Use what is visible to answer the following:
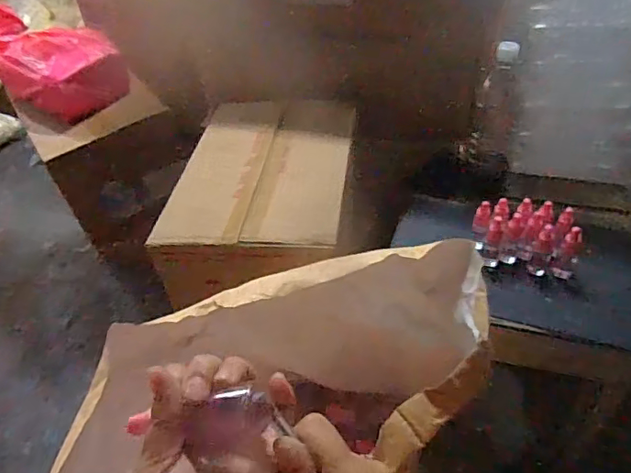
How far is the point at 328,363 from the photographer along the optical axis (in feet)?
2.144

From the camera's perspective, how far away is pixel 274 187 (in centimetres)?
79.4

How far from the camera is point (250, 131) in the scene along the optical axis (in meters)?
0.923

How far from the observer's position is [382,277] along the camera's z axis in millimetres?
594

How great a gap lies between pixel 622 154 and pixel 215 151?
0.788 m

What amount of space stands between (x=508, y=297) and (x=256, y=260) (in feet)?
1.243

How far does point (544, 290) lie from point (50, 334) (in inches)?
49.56

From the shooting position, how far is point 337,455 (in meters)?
0.274

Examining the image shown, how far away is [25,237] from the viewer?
1.585 m

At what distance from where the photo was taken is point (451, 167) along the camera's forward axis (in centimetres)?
86.8

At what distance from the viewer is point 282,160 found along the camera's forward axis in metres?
0.845

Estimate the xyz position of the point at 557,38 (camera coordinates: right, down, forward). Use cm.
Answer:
(45.2, -37.1, 96.9)

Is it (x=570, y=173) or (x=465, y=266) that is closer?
(x=465, y=266)

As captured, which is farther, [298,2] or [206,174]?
[298,2]

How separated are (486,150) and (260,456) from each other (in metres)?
0.709

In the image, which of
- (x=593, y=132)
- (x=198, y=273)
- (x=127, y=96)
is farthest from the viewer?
(x=127, y=96)

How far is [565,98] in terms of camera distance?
102.2cm

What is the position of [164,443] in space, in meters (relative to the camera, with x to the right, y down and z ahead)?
(-0.078, 0.107, 0.267)

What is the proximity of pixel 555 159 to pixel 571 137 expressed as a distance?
5.4 cm

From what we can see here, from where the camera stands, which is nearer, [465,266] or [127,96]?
[465,266]

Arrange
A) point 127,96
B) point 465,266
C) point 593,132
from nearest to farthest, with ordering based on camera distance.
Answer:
point 465,266 < point 593,132 < point 127,96

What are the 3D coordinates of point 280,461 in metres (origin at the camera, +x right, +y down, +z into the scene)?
(-0.019, 0.119, 0.274)

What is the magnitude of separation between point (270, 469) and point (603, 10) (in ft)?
3.240
